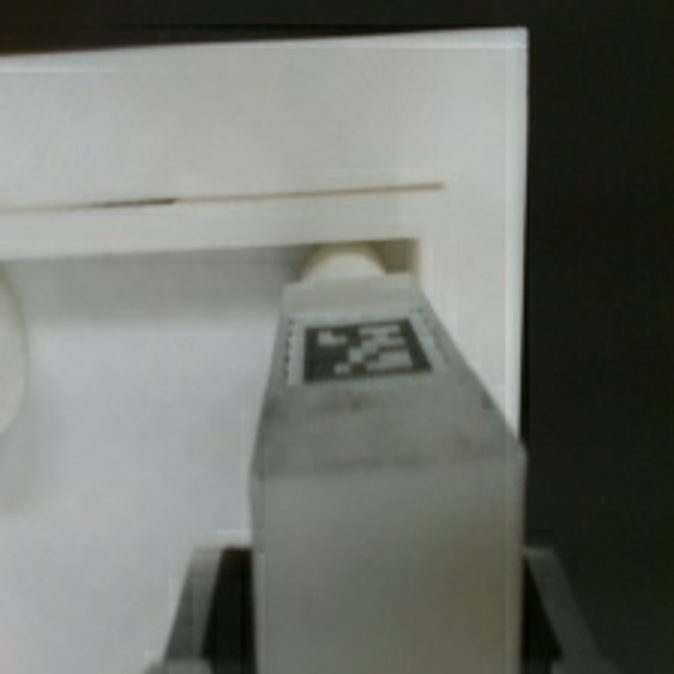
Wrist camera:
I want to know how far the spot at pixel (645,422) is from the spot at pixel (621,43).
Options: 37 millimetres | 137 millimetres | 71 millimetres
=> 71 millimetres
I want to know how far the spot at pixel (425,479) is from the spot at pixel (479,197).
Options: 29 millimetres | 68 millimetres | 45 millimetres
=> 68 millimetres
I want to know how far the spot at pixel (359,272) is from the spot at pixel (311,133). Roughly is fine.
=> 24 millimetres
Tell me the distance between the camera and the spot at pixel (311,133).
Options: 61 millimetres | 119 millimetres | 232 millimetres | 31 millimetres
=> 119 millimetres
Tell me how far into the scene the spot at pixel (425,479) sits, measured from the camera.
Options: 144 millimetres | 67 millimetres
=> 67 millimetres
